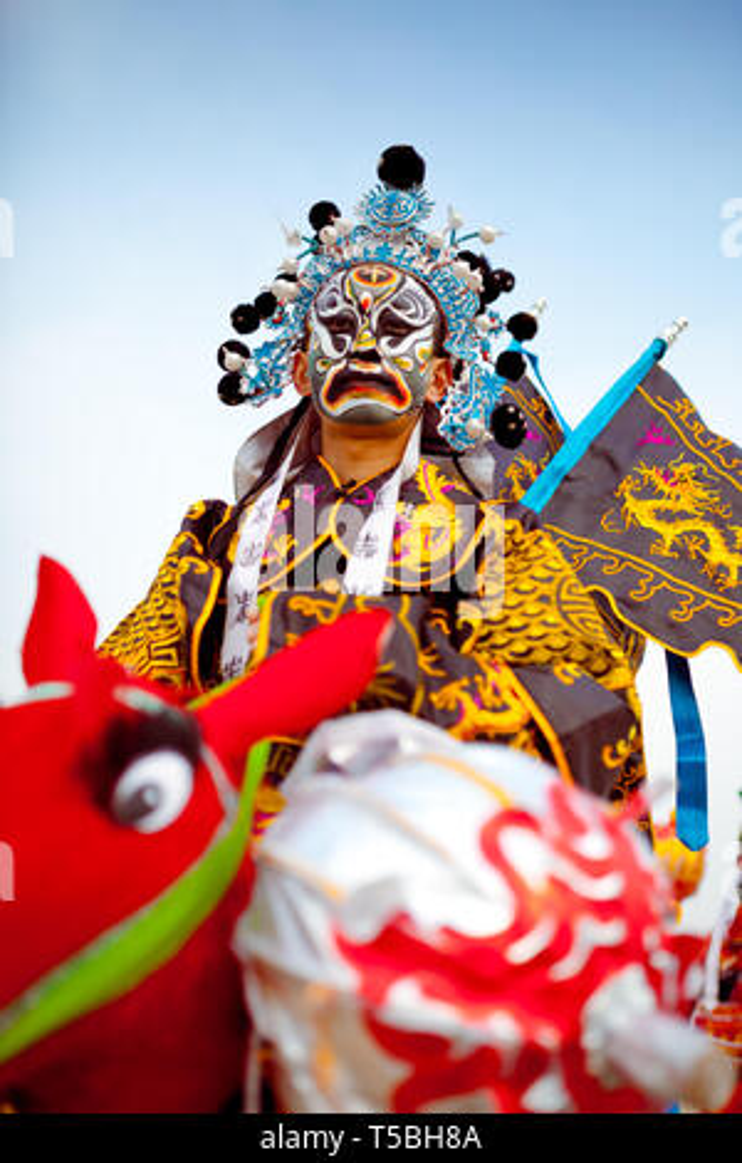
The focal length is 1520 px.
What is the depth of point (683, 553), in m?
1.917
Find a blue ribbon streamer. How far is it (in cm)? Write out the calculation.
Position in the image: (688, 755)
Opposite edges: (678, 654), (696, 849)
Size in pixels = sqrt((696 - 678)^2 + (849 - 654)^2) = 196 px
Actual size ≈ 25.2 cm
Distance = focal length * actual size / size in pixels = 1520 * 25.2 / 196 = 195.4 cm
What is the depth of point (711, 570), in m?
1.892
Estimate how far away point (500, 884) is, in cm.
110.5
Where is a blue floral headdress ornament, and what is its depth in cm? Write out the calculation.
Position in the image: (419, 261)
Opposite edges: (236, 308), (537, 320)
Size in pixels = sqrt((537 - 236)^2 + (320 - 308)^2) = 301 px
Actual size ≈ 38.6 cm
Distance = focal length * actual size / size in pixels = 1520 * 38.6 / 301 = 194.9 cm
